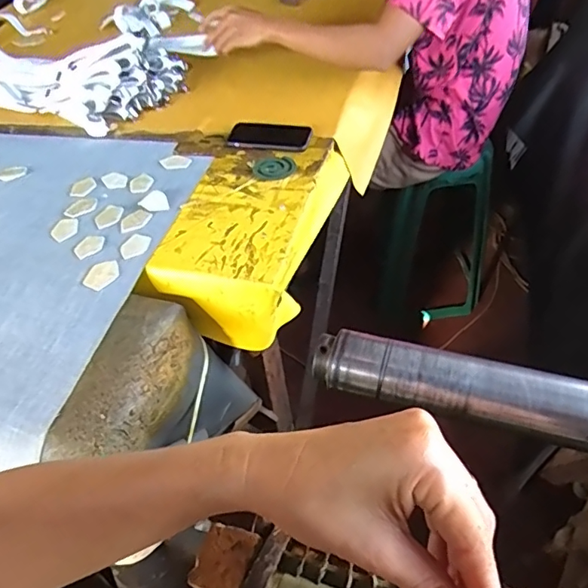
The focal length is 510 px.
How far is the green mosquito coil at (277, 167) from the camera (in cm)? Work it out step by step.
Endpoints: (252, 168), (296, 168)
Physical span ≈ 7.6 cm
Apparent span = 296 - 252 = 44 px
Depth = focal length · physical span / apparent span = 510 · 7.6 / 44 = 88.1 cm
